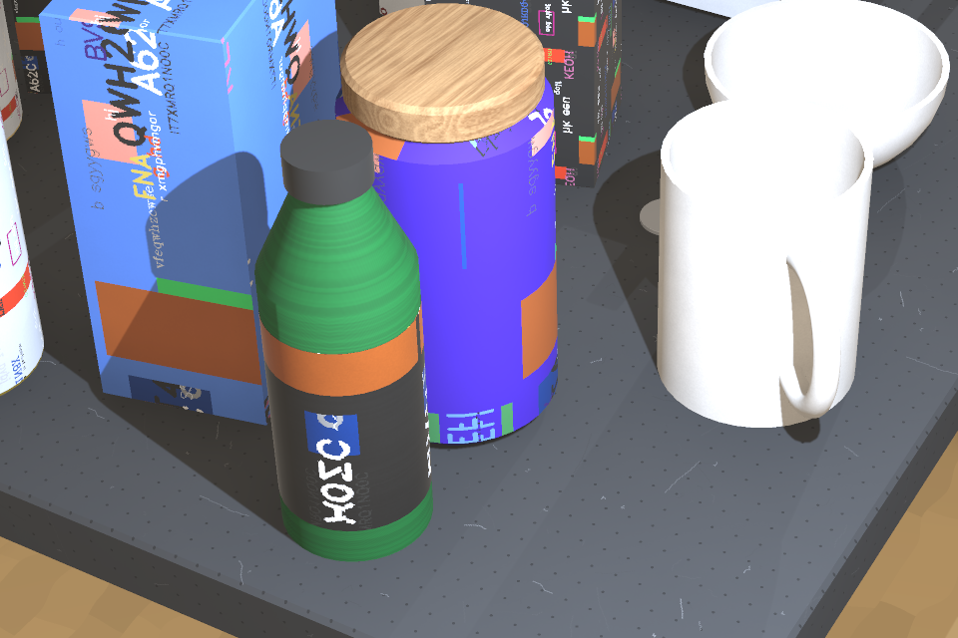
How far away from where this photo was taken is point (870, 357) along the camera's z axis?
929mm

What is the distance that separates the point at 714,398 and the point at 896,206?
0.525ft

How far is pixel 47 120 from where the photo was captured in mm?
1078

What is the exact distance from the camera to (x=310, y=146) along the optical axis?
770 mm

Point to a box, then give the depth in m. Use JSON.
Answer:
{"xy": [183, 178], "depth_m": 0.844}

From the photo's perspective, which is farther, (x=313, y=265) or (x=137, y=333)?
(x=137, y=333)

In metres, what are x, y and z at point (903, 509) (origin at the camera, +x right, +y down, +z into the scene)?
(0.160, 0.072, 0.897)

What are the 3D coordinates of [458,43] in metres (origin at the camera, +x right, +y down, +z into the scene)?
(-0.007, -0.096, 0.831)

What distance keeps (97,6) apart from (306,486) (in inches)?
7.14

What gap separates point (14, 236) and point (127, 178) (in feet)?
0.23

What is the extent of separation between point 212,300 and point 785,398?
8.51 inches

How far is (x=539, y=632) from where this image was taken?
81.9 centimetres

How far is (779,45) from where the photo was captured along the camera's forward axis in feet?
3.48

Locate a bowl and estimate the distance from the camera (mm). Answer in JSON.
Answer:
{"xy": [835, 65], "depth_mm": 1062}

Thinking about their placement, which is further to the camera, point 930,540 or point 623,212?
point 930,540

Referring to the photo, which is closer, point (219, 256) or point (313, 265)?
point (313, 265)

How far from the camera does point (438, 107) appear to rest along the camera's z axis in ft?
2.63

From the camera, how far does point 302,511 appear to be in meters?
0.84

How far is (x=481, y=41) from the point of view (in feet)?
2.73
